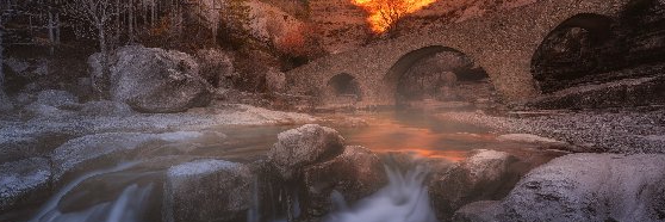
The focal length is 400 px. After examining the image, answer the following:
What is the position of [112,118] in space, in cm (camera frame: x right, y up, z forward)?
(-663, -23, 1189)

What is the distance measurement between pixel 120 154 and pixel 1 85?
1072 cm

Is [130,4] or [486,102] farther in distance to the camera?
[486,102]

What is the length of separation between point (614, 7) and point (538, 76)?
6267 mm

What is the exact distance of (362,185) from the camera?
6.88 metres

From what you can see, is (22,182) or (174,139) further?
(174,139)

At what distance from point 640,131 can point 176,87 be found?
13396mm

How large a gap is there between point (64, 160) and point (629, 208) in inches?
326

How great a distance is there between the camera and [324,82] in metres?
25.6

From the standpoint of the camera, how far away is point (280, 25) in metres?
30.4

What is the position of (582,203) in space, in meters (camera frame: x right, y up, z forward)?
(2.88, -1.06, 4.61)

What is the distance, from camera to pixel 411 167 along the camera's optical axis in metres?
7.56

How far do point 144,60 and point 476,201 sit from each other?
11.9m

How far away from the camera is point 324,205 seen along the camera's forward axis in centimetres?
650

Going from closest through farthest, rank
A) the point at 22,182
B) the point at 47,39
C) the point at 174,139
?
the point at 22,182, the point at 174,139, the point at 47,39

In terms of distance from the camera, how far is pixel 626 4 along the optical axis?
1445cm

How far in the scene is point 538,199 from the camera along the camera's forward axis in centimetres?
488

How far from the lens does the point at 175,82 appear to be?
533 inches

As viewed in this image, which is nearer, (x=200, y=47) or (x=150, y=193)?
(x=150, y=193)

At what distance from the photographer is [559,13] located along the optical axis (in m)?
15.9

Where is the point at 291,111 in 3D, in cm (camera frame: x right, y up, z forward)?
(-199, -3, 1913)

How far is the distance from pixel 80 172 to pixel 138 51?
27.5 ft

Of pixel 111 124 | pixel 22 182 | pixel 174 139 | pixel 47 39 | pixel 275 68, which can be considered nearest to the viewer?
pixel 22 182
